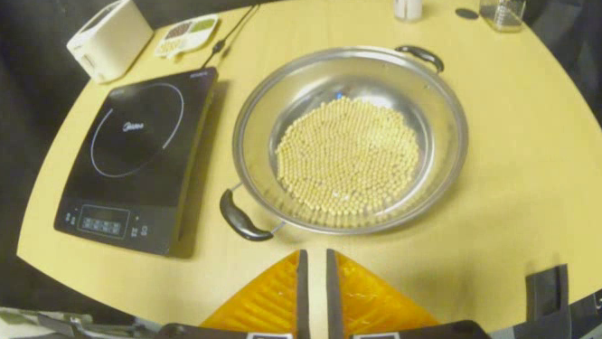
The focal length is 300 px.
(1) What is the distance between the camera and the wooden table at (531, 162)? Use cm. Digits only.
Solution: 33.0
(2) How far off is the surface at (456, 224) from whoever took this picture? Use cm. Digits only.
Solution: 32.4
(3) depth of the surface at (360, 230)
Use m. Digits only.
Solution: 0.295
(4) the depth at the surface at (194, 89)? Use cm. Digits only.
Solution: 46.8
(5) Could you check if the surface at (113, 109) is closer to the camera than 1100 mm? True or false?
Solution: True.
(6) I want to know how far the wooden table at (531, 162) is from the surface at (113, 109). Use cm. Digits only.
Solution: 75.4
